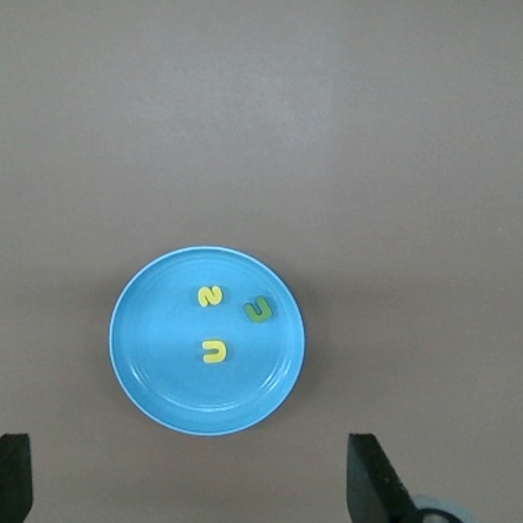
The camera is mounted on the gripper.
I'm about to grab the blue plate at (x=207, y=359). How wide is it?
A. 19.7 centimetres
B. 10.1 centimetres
A. 19.7 centimetres
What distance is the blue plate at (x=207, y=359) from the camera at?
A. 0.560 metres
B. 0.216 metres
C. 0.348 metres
A. 0.560 metres
